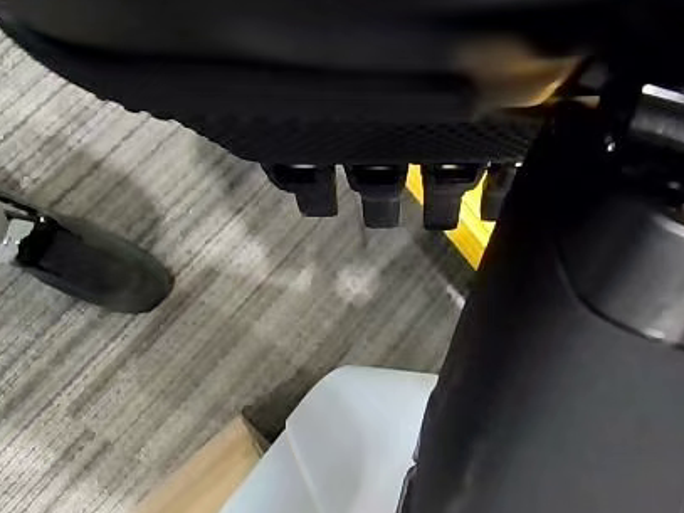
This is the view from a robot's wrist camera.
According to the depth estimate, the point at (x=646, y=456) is 66 mm from the camera.
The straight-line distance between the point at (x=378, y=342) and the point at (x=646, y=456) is 593 mm.
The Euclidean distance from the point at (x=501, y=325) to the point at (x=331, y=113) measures 36 mm.
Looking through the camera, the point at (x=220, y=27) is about 54 mm away.
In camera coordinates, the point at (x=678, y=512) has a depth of 70 mm.
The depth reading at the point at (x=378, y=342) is 652 mm.
